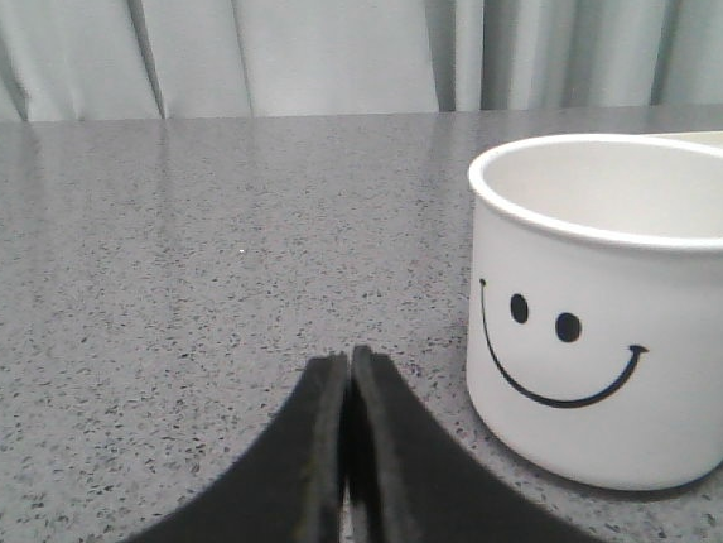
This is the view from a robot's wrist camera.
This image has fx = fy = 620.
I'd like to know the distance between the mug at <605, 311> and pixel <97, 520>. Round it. 15 centimetres
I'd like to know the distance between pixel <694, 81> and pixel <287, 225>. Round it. 50 centimetres
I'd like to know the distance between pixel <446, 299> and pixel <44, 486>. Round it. 18 centimetres
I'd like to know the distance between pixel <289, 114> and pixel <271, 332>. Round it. 40 centimetres
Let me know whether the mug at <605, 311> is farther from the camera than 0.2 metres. no
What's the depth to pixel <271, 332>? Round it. 27 centimetres
